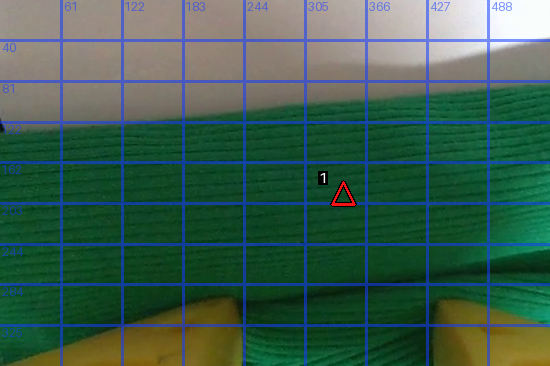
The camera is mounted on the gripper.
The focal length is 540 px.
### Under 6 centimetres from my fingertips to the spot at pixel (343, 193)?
Yes

